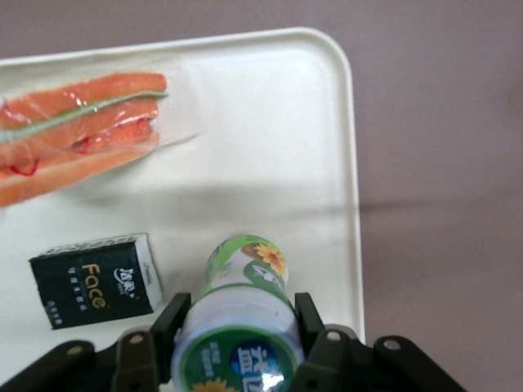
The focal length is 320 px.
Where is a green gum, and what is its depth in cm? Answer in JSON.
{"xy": [241, 319], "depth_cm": 11.7}
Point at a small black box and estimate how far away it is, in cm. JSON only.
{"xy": [96, 280], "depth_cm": 20.6}
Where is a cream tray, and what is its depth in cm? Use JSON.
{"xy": [270, 107], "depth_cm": 21.7}
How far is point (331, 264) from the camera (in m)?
0.24
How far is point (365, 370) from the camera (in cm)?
9.5
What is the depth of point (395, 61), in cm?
21.6
